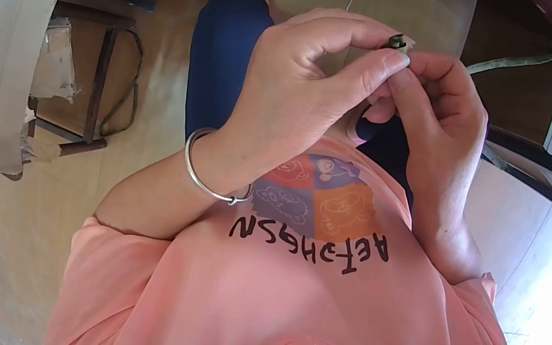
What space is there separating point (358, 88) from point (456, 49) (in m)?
0.82

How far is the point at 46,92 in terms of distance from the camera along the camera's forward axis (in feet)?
1.17

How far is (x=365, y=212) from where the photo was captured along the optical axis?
27.3 centimetres

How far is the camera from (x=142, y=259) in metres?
0.23

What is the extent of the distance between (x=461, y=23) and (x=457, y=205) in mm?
848

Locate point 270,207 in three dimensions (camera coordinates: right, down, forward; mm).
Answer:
(-5, 32, 265)

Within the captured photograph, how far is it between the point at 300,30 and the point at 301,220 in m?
0.17

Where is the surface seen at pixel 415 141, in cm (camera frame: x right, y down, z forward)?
(8.3, -1.7, 16.1)

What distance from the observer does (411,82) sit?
0.16 metres

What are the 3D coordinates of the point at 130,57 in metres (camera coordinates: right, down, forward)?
(-0.421, -0.346, 0.760)

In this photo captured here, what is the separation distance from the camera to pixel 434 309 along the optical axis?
190 millimetres

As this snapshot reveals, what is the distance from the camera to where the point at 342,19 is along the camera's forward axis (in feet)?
0.47

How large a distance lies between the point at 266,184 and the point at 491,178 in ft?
3.47

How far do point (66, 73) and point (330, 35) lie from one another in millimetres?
415

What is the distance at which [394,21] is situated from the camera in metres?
0.71

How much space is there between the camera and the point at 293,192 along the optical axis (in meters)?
0.30

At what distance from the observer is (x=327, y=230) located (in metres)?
0.27
